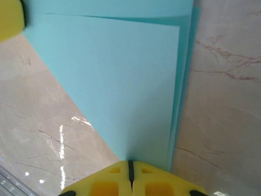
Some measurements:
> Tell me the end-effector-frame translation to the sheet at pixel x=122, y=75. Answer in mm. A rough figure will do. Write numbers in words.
Left by four millimetres, then up by fifty-one millimetres, then forward by one millimetre.
